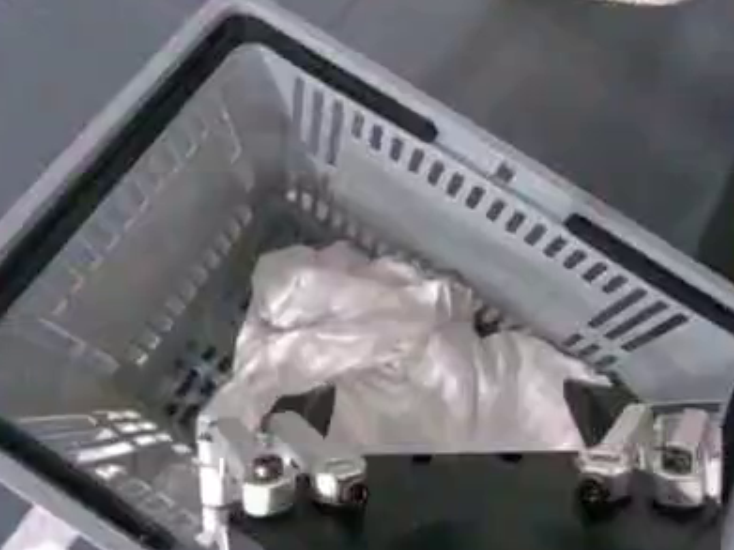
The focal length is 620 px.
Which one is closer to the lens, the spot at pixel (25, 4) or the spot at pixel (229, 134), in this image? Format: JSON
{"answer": "spot at pixel (229, 134)"}
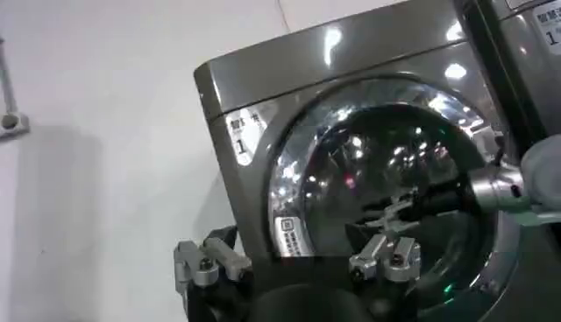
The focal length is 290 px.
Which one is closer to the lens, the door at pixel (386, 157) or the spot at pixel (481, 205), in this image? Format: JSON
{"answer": "spot at pixel (481, 205)"}
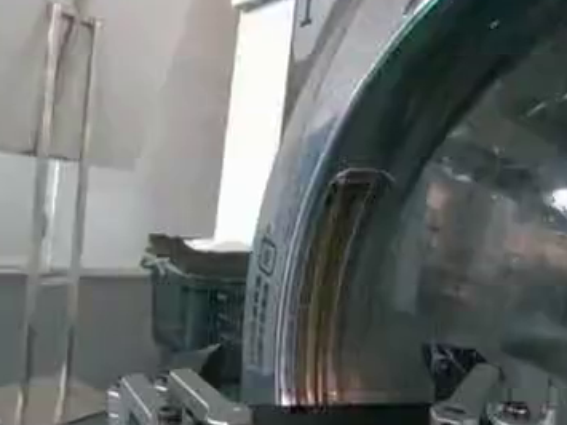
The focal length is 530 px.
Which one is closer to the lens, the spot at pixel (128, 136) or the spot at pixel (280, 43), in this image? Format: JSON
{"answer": "spot at pixel (128, 136)"}
